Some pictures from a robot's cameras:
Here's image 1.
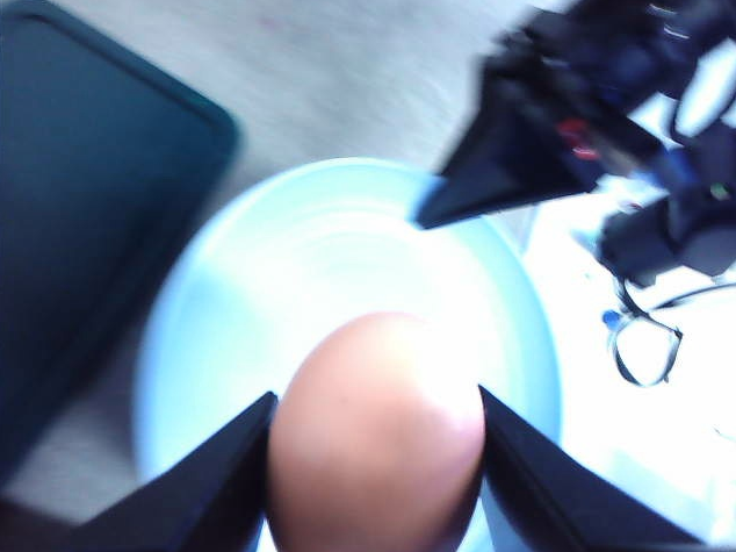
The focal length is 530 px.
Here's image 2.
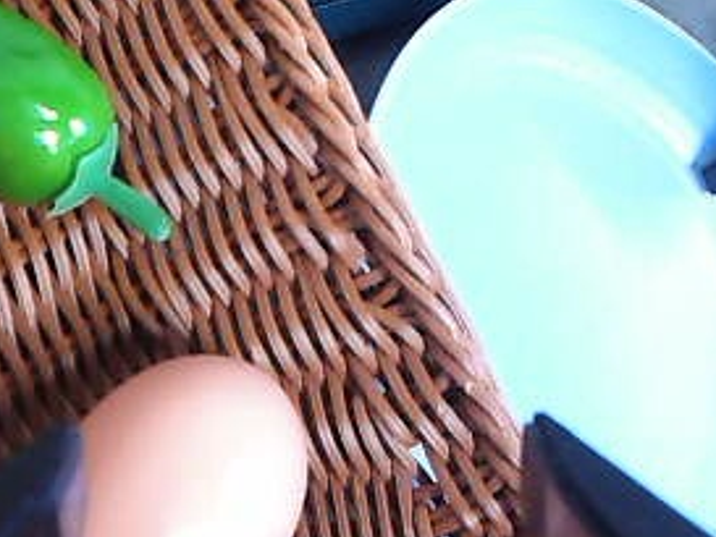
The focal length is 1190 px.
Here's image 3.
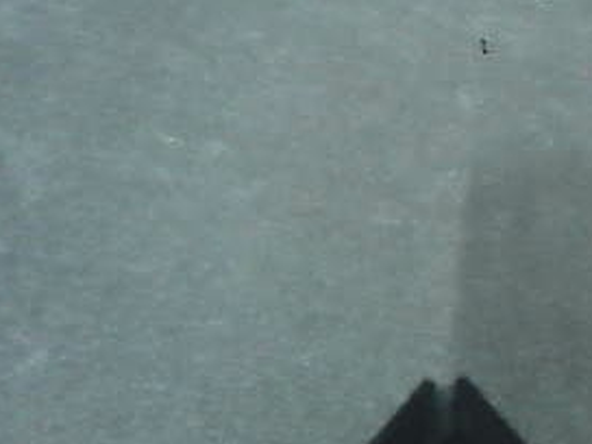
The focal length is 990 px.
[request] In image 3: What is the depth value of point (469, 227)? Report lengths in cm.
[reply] 35.8 cm
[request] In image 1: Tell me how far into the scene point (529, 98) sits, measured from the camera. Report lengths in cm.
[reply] 21.9 cm
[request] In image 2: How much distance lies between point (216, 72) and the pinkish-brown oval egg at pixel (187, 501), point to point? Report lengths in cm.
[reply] 8.6 cm
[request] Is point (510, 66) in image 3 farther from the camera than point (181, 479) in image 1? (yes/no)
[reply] Yes
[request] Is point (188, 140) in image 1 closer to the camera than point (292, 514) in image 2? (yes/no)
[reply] No
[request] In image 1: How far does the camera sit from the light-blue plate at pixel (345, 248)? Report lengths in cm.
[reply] 26.1 cm
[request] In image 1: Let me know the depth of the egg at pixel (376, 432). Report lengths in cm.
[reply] 9.1 cm
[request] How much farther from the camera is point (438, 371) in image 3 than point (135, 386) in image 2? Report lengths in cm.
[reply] 7.5 cm
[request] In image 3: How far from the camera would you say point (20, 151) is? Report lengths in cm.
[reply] 36.9 cm
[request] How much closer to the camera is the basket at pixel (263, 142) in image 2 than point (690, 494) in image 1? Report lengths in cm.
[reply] 16.2 cm
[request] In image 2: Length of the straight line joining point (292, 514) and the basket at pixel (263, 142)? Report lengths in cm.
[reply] 7.3 cm
